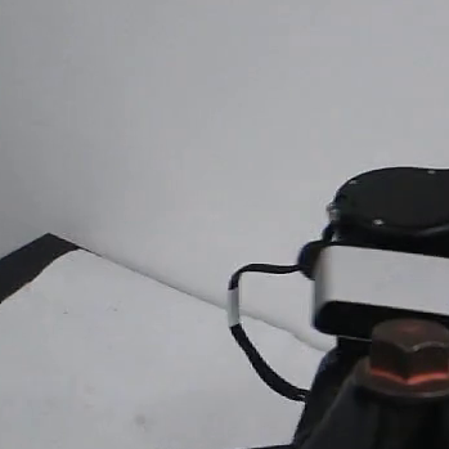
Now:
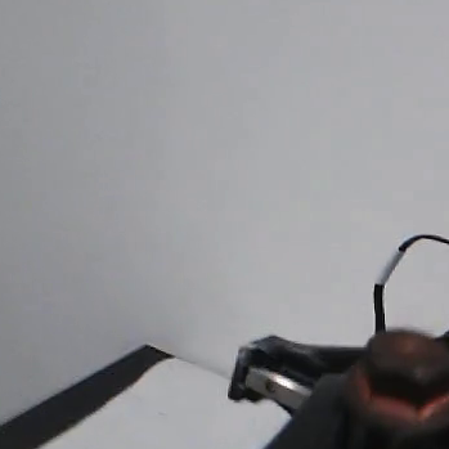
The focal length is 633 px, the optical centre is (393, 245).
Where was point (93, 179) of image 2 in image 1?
out of view
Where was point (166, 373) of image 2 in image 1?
[72, 264]
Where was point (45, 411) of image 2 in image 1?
out of view
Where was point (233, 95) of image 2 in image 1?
out of view
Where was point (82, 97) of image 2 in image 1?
out of view
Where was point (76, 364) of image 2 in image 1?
out of view
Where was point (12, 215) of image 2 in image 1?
out of view
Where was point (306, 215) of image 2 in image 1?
[225, 108]
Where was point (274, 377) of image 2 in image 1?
moved
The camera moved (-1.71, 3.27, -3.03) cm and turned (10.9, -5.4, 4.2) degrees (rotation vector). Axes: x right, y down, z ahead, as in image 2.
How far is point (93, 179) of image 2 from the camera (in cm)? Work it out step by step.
Match in image 1: out of view, so can't triangulate
Depth: about 77.7 cm
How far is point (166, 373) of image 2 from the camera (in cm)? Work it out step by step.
Match in image 1: (72, 264)
Lens distortion: small
Corrected for the turn = (72, 264) rotated by (-10.9, 5.4, -4.2) degrees = (143, 405)
Disparity in y = 405 - 373 = 32 px
Pixels from centre = 405 - 245 = 160 px
Depth = (focal length * move down - pixels from centre * move ahead) / disparity = (633 * 3.27 - 160 * (-3.03)) / 32 = (2069.91 - (-484.8)) / 32 = 2554.71 / 32 = 79.8 cm
